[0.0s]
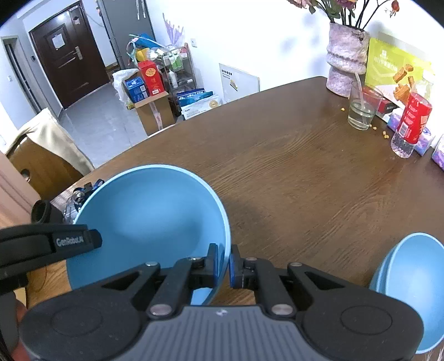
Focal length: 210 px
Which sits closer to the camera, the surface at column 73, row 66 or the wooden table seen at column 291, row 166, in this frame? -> The wooden table seen at column 291, row 166.
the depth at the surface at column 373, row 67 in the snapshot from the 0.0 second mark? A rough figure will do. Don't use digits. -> Fifteen inches.
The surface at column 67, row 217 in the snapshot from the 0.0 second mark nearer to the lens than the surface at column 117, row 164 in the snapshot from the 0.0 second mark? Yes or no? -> Yes.
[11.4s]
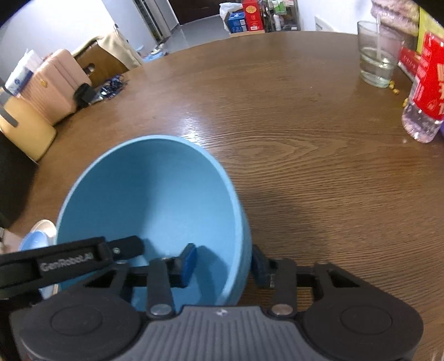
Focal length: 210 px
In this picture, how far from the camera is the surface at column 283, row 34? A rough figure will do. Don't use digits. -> Fifteen inches.
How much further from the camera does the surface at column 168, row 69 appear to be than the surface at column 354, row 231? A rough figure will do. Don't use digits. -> Ten inches.
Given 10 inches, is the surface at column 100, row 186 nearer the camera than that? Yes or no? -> Yes.
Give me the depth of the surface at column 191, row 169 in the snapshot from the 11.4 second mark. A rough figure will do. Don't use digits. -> Six inches.
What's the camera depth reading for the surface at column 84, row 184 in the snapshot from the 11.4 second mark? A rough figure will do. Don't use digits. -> Five inches.
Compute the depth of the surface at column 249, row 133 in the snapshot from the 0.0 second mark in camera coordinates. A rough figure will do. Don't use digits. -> Seventeen inches.
